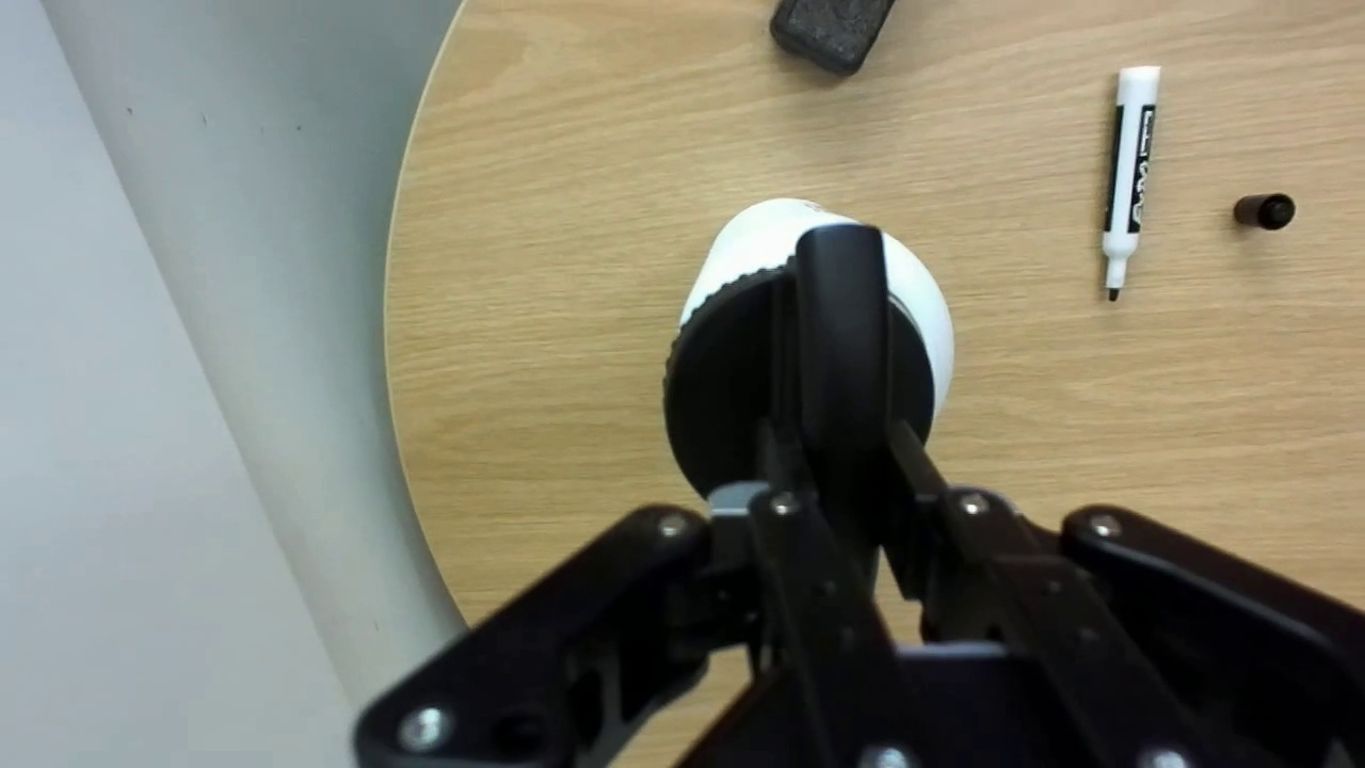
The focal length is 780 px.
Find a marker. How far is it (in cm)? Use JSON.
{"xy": [1135, 118], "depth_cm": 39.3}
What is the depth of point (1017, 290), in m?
0.432
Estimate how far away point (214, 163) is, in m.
0.420
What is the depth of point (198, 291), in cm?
39.3
